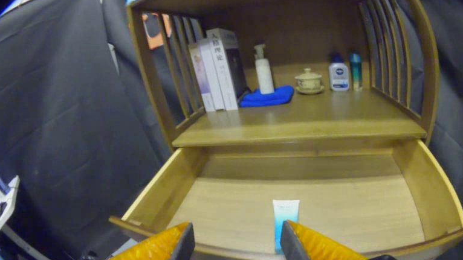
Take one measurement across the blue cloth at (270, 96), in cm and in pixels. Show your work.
Physical size ≈ 15.3 cm
Edges: (241, 99), (293, 94)
Size in the image = √((293 - 241)² + (99 - 94)²) = 52 px
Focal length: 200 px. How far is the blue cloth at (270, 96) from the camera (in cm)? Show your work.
Depth = focal length · physical size / size in the image = 200 · 15.3 / 52 = 58.8 cm
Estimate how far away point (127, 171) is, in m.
1.126
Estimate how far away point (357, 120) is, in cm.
34.2
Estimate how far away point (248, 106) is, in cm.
53.8
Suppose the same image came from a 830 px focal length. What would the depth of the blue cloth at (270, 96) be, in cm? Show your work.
Depth = focal length · physical size / size in the image = 830 · 15.3 / 52 = 244.2 cm
